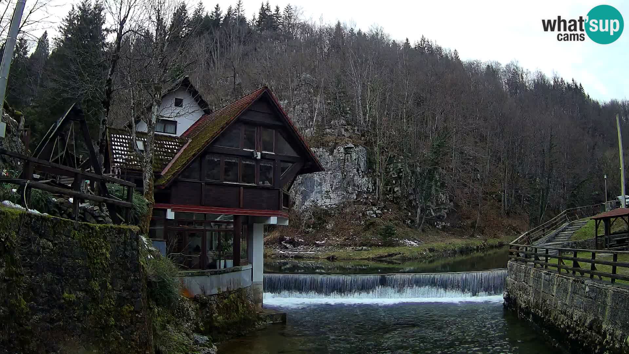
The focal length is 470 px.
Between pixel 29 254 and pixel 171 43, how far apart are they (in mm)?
13756

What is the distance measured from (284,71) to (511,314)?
45592mm

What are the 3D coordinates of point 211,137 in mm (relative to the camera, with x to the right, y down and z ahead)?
(-3909, -1490, 17891)

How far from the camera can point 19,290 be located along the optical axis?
7.23 metres

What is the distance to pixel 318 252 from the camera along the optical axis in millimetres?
39719

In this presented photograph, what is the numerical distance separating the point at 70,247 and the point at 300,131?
47.4 metres

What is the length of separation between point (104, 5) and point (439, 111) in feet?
153

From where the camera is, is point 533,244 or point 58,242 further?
point 533,244

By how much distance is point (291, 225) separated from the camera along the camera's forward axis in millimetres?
45938

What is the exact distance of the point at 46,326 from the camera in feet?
24.9

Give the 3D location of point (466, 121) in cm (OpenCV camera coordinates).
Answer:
(2017, -732, 6231)

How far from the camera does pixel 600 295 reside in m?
13.3

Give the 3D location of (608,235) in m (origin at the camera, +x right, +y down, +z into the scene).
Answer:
(16.30, 3.26, 26.06)

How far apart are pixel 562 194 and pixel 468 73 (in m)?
25.7

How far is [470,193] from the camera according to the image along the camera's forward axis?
193ft

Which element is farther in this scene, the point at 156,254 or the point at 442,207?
the point at 442,207

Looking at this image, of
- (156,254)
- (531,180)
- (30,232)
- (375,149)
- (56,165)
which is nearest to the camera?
(30,232)

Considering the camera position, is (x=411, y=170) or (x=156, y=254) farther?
(x=411, y=170)

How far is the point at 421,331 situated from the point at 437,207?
121 ft

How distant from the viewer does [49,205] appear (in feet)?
35.2

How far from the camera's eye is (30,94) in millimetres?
42531

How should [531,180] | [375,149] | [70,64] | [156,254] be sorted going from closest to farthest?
[156,254], [70,64], [375,149], [531,180]

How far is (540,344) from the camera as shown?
626 inches
